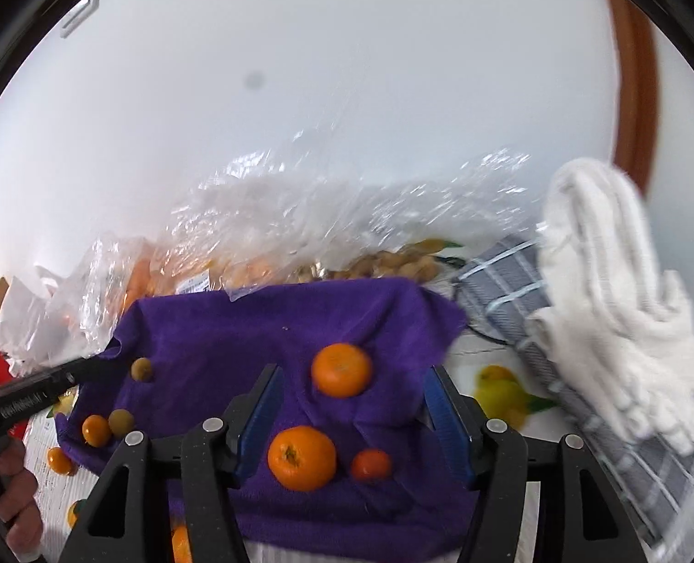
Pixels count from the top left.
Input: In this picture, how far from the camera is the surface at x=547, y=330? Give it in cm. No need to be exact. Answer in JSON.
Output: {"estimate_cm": 17}
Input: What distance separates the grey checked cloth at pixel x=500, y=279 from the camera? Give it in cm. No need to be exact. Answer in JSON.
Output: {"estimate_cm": 23}
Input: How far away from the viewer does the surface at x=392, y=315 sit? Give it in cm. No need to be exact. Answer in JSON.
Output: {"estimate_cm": 24}
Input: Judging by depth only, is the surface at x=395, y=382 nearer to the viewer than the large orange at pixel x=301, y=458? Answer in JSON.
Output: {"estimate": false}
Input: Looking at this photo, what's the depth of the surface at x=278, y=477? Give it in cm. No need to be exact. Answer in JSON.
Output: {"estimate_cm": 13}
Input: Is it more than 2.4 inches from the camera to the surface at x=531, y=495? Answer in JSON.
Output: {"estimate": true}
